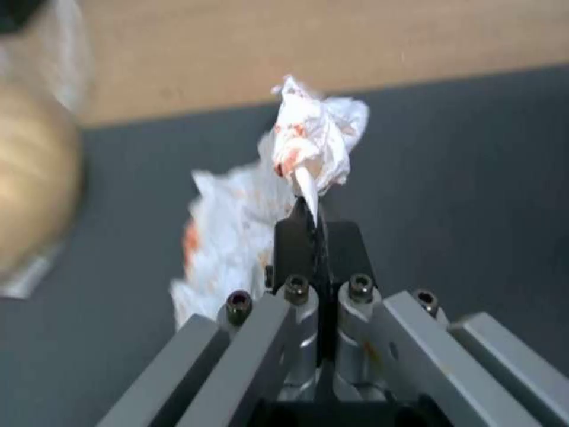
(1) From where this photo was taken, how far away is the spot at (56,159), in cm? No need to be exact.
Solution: It's 15 cm away.
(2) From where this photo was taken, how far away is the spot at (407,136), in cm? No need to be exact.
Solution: It's 17 cm away.
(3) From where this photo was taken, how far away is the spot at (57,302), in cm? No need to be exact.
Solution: It's 12 cm away.
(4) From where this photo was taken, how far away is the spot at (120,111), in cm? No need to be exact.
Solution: It's 19 cm away.
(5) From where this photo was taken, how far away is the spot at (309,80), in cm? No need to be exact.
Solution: It's 20 cm away.
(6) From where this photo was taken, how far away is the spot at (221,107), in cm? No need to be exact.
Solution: It's 19 cm away.
